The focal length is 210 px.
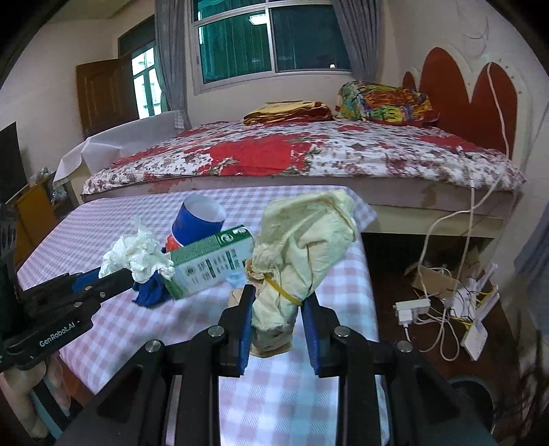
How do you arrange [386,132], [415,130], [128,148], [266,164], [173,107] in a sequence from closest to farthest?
[266,164] → [386,132] → [415,130] → [128,148] → [173,107]

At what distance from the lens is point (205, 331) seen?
0.250 feet

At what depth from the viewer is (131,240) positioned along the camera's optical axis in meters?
0.157

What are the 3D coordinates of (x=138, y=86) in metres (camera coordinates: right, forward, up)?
(-1.924, 1.871, 2.085)

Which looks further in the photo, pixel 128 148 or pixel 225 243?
pixel 128 148

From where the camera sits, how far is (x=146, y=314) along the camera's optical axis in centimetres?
23.8

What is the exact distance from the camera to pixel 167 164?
60.1 cm

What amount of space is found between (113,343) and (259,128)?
1.008 metres

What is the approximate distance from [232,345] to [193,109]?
2.475m

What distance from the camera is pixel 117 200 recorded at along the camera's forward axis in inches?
24.74

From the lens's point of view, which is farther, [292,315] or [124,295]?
[124,295]

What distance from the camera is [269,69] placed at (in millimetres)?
1616

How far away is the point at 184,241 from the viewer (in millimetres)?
282

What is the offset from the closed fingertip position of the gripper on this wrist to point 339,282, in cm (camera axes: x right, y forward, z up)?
(7.7, 12.3, -2.1)

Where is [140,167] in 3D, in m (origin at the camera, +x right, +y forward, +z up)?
(-0.505, 0.632, 0.257)

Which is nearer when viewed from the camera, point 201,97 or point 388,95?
point 388,95

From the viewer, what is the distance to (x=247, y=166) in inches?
21.30

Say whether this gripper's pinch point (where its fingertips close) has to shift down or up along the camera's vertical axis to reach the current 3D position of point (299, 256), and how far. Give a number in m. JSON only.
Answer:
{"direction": "up", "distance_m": 0.028}

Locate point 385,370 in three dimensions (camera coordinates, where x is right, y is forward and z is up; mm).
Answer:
(42, 61, -51)

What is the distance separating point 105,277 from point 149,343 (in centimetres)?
11.3

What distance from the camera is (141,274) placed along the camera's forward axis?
15.1cm

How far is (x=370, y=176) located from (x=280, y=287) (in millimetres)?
478

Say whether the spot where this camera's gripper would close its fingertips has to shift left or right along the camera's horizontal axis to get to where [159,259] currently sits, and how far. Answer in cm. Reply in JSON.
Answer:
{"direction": "left", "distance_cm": 10.3}

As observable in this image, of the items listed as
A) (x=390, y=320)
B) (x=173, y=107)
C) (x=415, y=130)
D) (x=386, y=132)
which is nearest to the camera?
(x=390, y=320)

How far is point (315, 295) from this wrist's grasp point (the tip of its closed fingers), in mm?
31

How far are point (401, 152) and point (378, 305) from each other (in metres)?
0.522

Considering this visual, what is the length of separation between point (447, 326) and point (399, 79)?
208.3 cm
